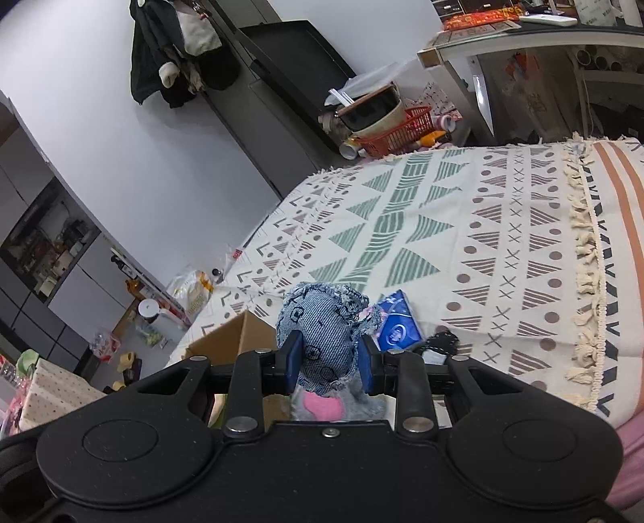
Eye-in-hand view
### Looking at this photo, what's the depth of the blue tissue packet at (x=397, y=326)? Use mm.
Approx. 319 millimetres.

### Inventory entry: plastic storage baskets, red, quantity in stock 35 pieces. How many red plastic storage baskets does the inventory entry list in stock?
The entry lists 35 pieces in stock.

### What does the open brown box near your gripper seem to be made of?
It seems to be made of cardboard.

### The red basket at (x=403, y=133) or the blue denim plush toy at (x=322, y=334), farther from camera?
The red basket.

### I need to know: is the bed cover at (x=443, y=241) over 200 millimetres from the camera? (yes/no)
Yes.

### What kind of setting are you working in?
You are in a cluttered room in a home, with a kitchen area visible in the background.

### I want to know how far pixel (x=273, y=242) is from the camera. Use mm.
Approx. 688 millimetres.

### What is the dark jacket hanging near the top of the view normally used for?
Wearing to keep warm

